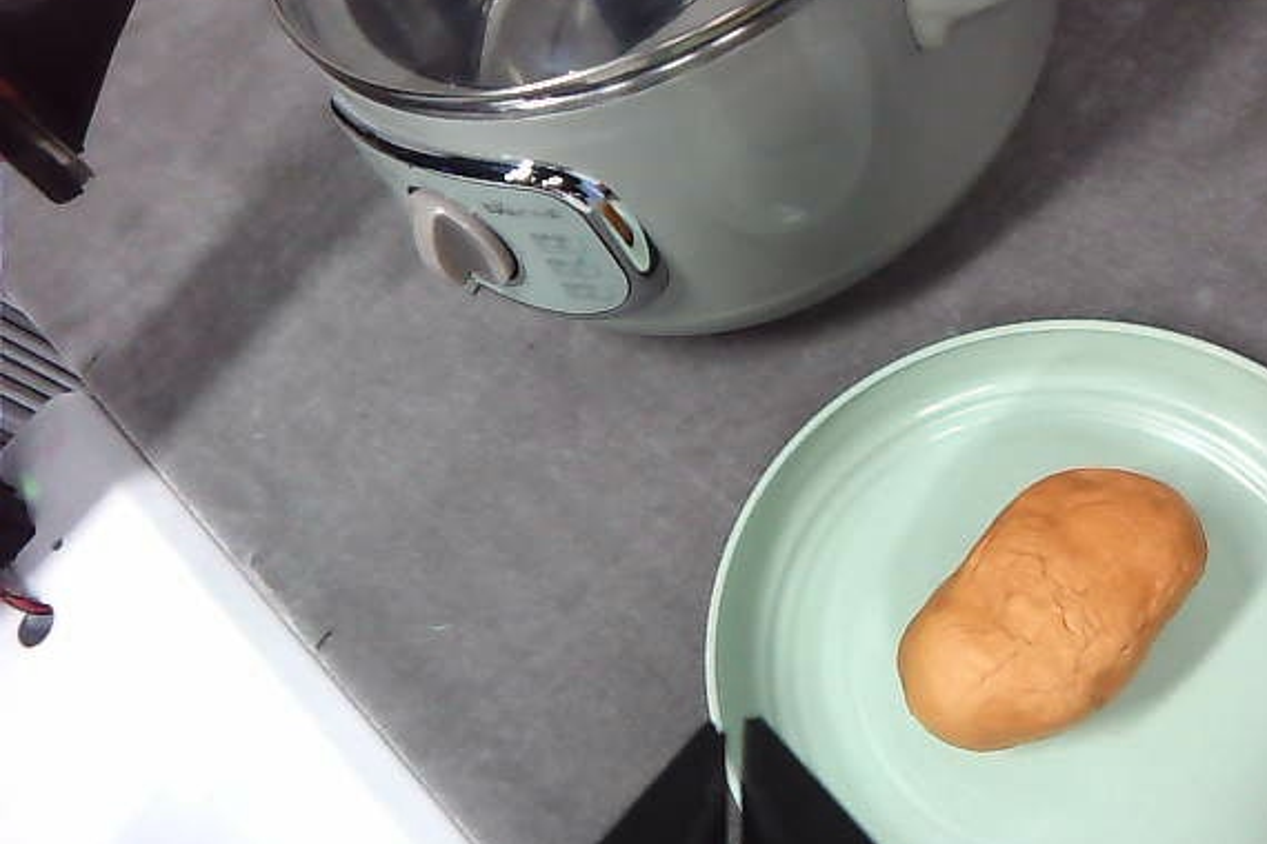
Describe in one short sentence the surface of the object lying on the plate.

It is mostly smooth with fine cracks and creases across it.

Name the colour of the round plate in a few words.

Pale mint green

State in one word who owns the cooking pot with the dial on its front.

Unknown

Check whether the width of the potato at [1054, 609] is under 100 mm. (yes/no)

Yes.

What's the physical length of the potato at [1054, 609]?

89 mm.

